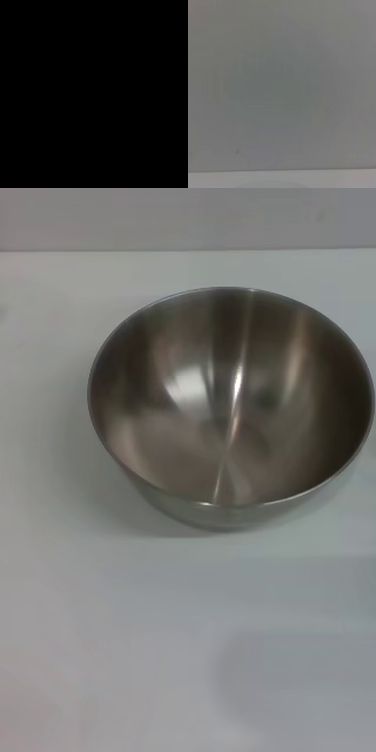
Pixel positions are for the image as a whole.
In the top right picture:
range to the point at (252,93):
41 centimeters.
